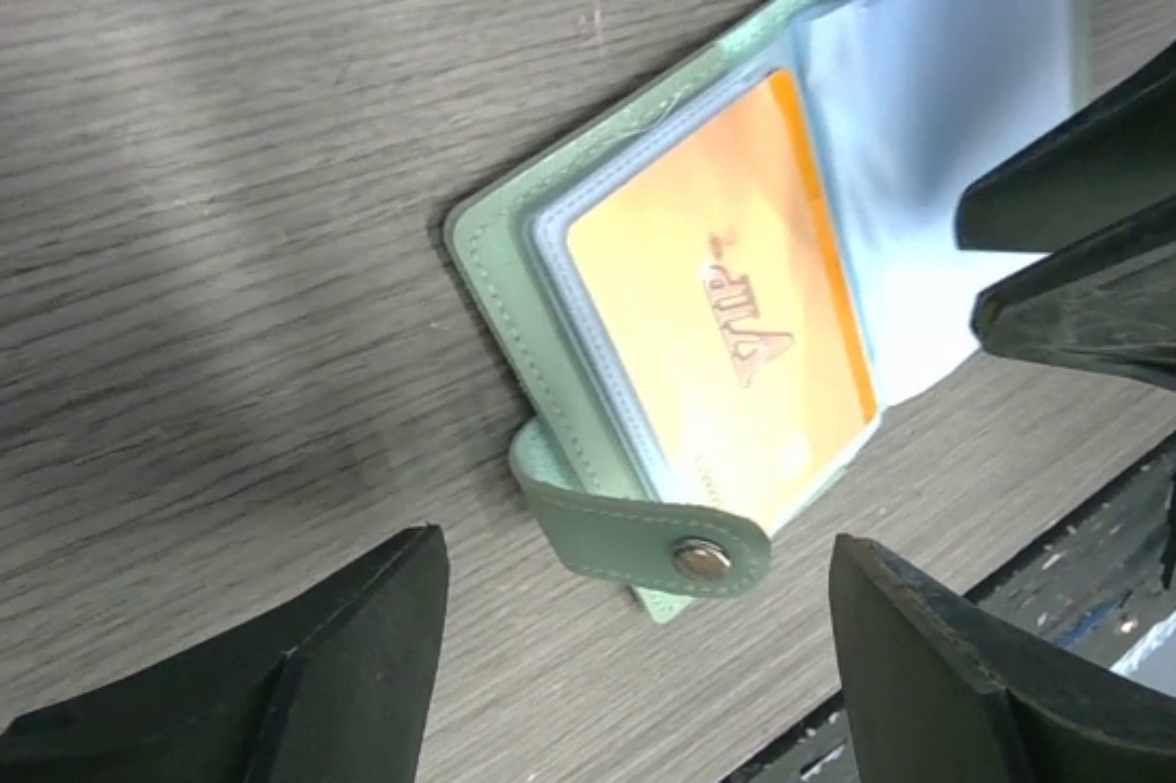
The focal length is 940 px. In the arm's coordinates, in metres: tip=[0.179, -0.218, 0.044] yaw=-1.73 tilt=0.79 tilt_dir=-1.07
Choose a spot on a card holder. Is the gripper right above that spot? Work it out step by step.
Card holder: at (922, 42)
Where the gripper would land: (631, 548)
Error right in the picture: about 0.088 m
Error up in the picture: about 0.074 m
Picture right, in the arm's axes = (cos(yaw), sin(yaw)) = (cos(-1.73), sin(-1.73)) = (-0.159, -0.987)
Picture up, in the arm's axes = (-sin(yaw), cos(yaw)) = (0.987, -0.159)
Move = error right * picture right + error up * picture up = 0.088 * (-0.159, -0.987) + 0.074 * (0.987, -0.159) = (0.059, -0.099) m
New position = tip + move = (0.179, -0.218) + (0.059, -0.099) = (0.238, -0.317) m
Length of the move = sqrt(0.059^2 + (-0.099)^2) = 0.115 m
Lined up (within 0.02 m)? 0.115 >= 0.02, so no
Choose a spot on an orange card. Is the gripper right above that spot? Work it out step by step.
Orange card: at (706, 242)
Where the gripper would land: (631, 548)
Error right in the picture: about 0.032 m
Error up in the picture: about 0.042 m
Picture right, in the arm's axes = (cos(yaw), sin(yaw)) = (cos(-1.73), sin(-1.73)) = (-0.159, -0.987)
Picture up, in the arm's axes = (-sin(yaw), cos(yaw)) = (0.987, -0.159)
Move = error right * picture right + error up * picture up = 0.032 * (-0.159, -0.987) + 0.042 * (0.987, -0.159) = (0.036, -0.038) m
New position = tip + move = (0.179, -0.218) + (0.036, -0.038) = (0.215, -0.256) m
Length of the move = sqrt(0.036^2 + (-0.038)^2) = 0.052 m
Lined up (within 0.02 m)? 0.052 >= 0.02, so no
